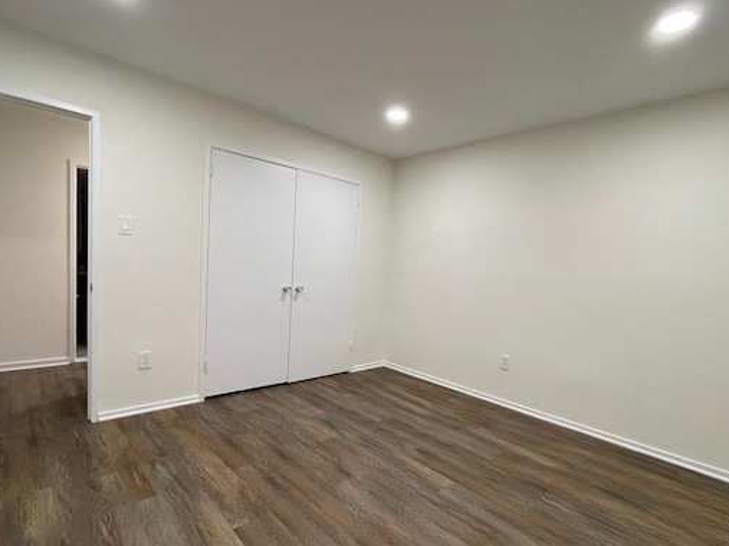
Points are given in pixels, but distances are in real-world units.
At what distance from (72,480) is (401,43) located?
2.91m

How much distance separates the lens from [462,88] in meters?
2.51

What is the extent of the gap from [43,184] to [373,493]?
427cm

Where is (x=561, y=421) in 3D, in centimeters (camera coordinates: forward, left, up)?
(279, -163, -123)

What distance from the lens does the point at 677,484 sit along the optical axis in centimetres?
200

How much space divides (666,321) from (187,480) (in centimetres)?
314

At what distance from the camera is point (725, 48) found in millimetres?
1842

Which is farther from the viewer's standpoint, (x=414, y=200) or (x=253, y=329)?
(x=414, y=200)

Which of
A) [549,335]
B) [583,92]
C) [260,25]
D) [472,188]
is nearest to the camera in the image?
[260,25]

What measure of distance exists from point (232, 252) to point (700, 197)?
3.42 metres

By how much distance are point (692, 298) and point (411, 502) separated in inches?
87.2

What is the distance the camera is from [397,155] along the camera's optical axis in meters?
4.18

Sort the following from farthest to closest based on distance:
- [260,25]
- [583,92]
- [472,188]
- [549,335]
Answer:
1. [472,188]
2. [549,335]
3. [583,92]
4. [260,25]

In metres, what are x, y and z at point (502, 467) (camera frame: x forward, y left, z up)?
(2.14, -0.87, -1.23)

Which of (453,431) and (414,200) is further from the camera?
(414,200)

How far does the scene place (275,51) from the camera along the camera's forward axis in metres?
2.26

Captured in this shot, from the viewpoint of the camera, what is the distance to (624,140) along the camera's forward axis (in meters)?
2.60

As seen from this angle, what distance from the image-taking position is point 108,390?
8.43ft

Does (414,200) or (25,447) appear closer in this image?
(25,447)

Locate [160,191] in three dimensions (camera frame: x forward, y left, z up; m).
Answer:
(2.76, 1.49, 0.58)

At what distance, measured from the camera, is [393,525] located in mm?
1603

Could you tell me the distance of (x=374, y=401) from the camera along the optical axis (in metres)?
3.16

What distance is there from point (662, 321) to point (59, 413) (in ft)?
14.2
